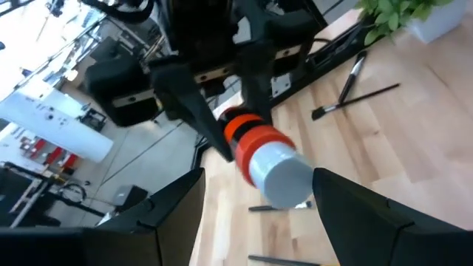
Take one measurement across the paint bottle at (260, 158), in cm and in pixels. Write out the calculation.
Actual span ≈ 3.0 cm
Opposite edges: (243, 176), (285, 135)
Span in the image = √((285 − 243)² + (176 − 135)²) = 59 px
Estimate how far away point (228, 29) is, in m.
0.196
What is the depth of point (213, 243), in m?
0.464
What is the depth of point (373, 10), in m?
0.376
